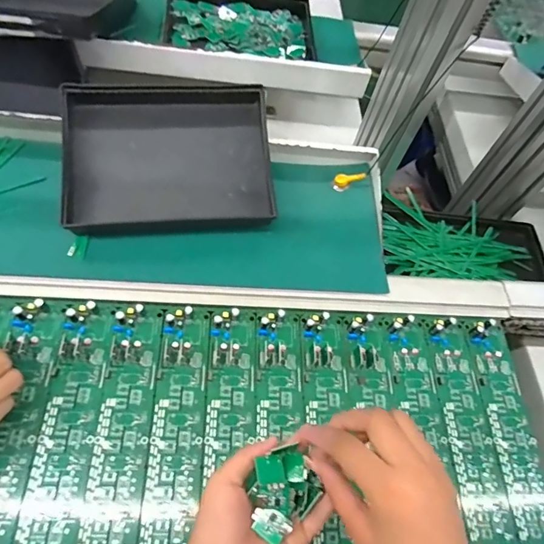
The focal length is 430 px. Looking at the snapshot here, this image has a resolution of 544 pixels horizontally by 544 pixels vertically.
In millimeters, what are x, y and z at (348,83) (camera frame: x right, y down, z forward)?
(117, -287, 654)

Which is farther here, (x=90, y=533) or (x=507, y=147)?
(x=507, y=147)

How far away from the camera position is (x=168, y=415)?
40.3cm

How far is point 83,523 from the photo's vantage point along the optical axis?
35.2 centimetres

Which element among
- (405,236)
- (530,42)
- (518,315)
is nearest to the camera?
(518,315)

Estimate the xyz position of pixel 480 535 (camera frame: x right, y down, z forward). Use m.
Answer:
(0.188, 0.238, 0.388)

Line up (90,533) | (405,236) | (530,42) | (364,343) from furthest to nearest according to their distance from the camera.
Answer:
1. (530,42)
2. (405,236)
3. (364,343)
4. (90,533)

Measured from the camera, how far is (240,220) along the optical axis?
0.508 meters

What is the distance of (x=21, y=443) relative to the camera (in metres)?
0.376

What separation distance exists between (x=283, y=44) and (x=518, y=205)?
458mm

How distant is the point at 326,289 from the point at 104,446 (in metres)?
0.280

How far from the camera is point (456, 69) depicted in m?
0.867

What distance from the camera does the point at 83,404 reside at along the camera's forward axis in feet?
1.307

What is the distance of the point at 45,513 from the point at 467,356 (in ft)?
1.429

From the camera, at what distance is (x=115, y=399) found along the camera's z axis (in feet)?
1.328

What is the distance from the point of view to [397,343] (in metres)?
0.471

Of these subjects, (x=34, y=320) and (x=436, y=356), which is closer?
(x=34, y=320)

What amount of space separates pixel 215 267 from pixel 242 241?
45mm

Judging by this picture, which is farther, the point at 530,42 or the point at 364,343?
the point at 530,42

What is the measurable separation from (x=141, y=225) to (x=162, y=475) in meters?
0.259

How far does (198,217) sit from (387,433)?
1.057 ft

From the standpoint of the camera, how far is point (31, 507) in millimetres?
352

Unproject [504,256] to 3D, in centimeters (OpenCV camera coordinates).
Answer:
(36.0, -2.4, 66.4)
